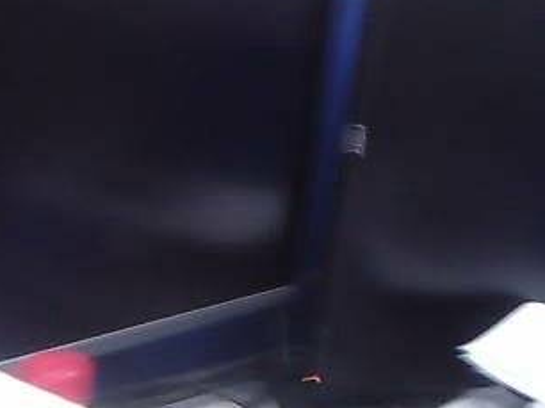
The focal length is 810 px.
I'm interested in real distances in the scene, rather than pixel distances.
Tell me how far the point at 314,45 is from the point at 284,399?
374mm

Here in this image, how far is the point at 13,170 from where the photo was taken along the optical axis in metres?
0.539

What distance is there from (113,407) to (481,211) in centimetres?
41.4

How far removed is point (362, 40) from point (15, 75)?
31.4cm

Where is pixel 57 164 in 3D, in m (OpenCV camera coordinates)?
(-0.144, -0.026, 0.562)

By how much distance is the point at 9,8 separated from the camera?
0.506 metres

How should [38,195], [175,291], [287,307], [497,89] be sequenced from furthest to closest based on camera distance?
[287,307] > [497,89] > [175,291] > [38,195]

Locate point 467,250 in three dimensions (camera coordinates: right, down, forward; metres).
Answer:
(0.199, 0.047, 0.812)

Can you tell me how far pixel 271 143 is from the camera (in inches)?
28.19

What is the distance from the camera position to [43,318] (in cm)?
59.1

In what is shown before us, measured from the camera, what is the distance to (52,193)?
0.566 metres

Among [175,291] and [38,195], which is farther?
[175,291]

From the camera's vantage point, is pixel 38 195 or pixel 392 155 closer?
pixel 38 195

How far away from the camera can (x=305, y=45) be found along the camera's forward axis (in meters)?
0.711

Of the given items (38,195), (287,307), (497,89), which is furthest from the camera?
(287,307)

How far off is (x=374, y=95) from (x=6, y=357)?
371mm

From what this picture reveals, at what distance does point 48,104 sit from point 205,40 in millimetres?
138

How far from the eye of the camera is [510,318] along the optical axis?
2.825 feet

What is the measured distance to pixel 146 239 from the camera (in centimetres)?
64.1

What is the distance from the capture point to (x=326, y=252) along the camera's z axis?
774 millimetres

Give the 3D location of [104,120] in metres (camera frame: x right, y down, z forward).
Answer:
(-0.116, -0.058, 0.578)

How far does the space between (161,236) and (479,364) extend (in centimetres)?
31.4

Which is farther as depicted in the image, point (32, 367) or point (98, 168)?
point (98, 168)
